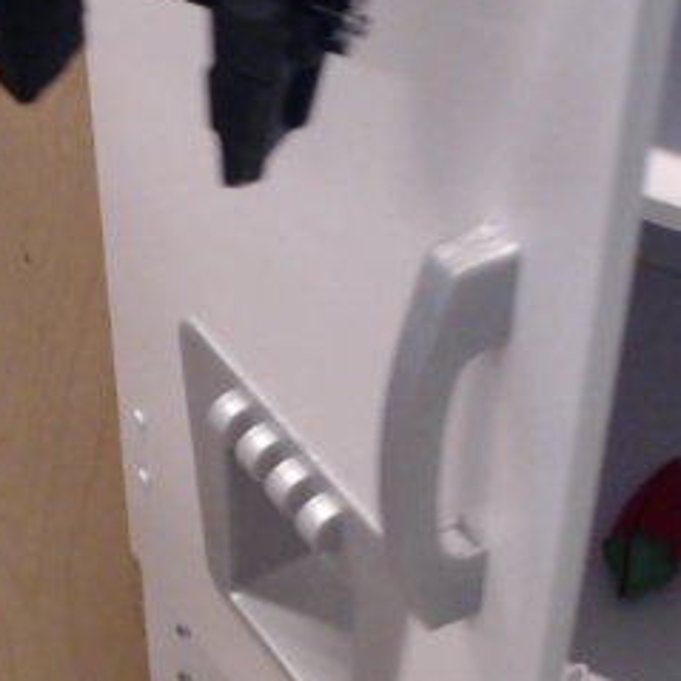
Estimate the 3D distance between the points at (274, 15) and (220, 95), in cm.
2.6
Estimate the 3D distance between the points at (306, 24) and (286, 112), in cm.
3.9
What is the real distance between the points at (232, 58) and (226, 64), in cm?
0.2
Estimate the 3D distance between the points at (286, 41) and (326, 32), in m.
0.008
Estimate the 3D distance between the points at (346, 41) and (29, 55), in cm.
8.2
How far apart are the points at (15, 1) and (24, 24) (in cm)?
0.7
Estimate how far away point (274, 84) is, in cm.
33.9
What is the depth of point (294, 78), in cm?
36.7
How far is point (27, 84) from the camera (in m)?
0.384
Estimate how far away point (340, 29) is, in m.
0.330
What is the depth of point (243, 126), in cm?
35.1
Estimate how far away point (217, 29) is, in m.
0.333
